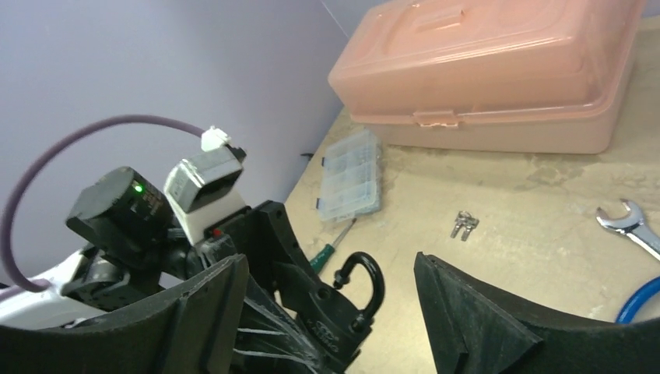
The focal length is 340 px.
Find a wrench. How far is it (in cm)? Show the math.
Pixel: (629, 225)
Edges: (627, 236), (642, 211)
Size in the image = sqrt((642 - 627)**2 + (236 - 211)**2) = 29 px
Real size ~ 3.5 cm
Distance = focal length * real size / size in the image = 340 * 3.5 / 29 = 41.0 cm
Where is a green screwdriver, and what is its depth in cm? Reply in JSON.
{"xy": [321, 257], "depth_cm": 67.1}
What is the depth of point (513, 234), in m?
0.480
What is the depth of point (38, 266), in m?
0.616
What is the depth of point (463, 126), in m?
0.513
